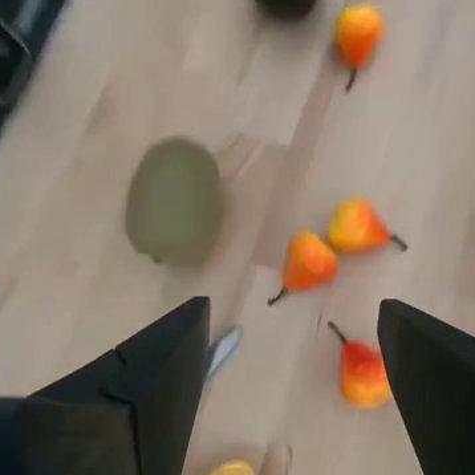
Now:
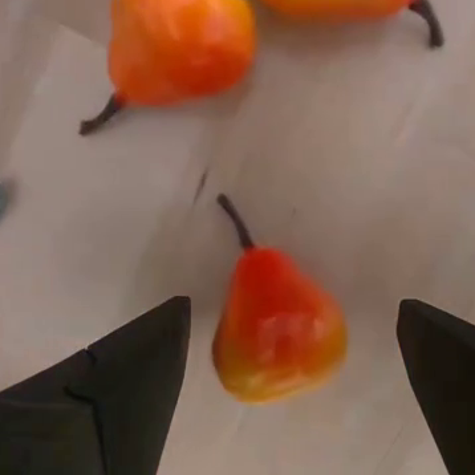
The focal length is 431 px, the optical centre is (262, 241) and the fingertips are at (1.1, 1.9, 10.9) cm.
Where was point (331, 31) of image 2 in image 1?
[362, 253]
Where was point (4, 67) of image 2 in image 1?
[238, 283]
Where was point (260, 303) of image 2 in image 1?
[355, 361]
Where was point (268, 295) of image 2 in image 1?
[357, 358]
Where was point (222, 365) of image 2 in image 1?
[343, 388]
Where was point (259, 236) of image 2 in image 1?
[347, 337]
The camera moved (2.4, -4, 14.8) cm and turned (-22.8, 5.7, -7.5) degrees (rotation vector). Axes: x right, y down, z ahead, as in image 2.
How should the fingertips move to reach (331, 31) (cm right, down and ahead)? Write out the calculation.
Same point in image 1: (362, 253)
Lens distortion: small
With the camera's turn undone = (362, 253) rotated by (22.8, -5.7, 7.5) degrees = (331, 87)
Disparity in y = 87 − 31 = 56 px
Pixels from centre = 87 − 241 = -154 px
Depth = (focal length × move down − pixels from centre × move ahead) / disparity = (431 × (-4) − (-154) × 14.8) / 56 = (-1724 − (-2279.2)) / 56 = 555.2 / 56 = 9.9 cm
Right of the camera = (x − centre x) × depth / focal length = (331 − 262) × 9.9 / 431 = 1.6 cm
Down from the camera = (y − centre y) × depth / focal length = (31 − 241) × 9.9 / 431 = -4.8 cm
From the fingertips = (right, down, depth) − fingertips = (1.6, -4.8, 9.9) − (1.1, 1.9, 10.9) = (0.5, -6.7, -1.0) cm
Is that point where the fingertips would close? no
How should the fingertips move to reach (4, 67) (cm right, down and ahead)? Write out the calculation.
Same point in image 1: (238, 283)
Lens distortion: small
With the camera's turn undone = (238, 283) rotated by (22.8, -5.7, 7.5) degrees = (198, 100)
Disparity in x = 198 − 4 = 194 px
Pixels from centre = 198 − 262 = -64 px
Depth = (focal length × move right − pixels from centre × move ahead) / disparity = (431 × 2.4 − (-64) × 14.8) / 194 = (1034.4 − (-947.2)) / 194 = 1981.6 / 194 = 10.2 cm
Right of the camera = (x − centre x) × depth / focal length = (4 − 262) × 10.2 / 431 = -6.1 cm
Down from the camera = (y − centre y) × depth / focal length = (67 − 241) × 10.2 / 431 = -4.1 cm
From the fingertips = (right, down, depth) − fingertips = (-6.1, -4.1, 10.2) − (1.1, 1.9, 10.9) = (-7.2, -6.0, -0.7) cm
Is that point where the fingertips would close? no
